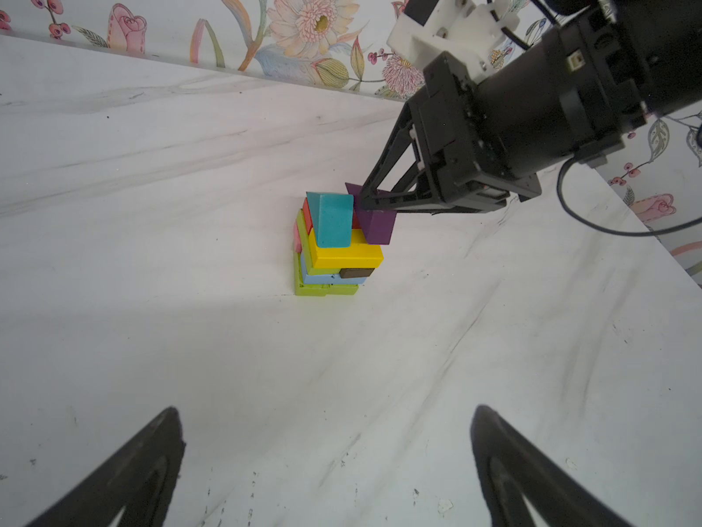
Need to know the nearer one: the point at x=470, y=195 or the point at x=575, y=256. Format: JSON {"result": "point at x=470, y=195"}
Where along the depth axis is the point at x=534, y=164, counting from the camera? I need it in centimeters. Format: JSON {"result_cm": 16.5}
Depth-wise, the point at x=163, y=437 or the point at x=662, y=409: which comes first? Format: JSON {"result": "point at x=163, y=437"}
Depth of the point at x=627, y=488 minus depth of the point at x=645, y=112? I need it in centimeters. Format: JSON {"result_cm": 16.0}
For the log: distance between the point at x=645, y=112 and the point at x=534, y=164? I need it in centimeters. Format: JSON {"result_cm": 4.2}
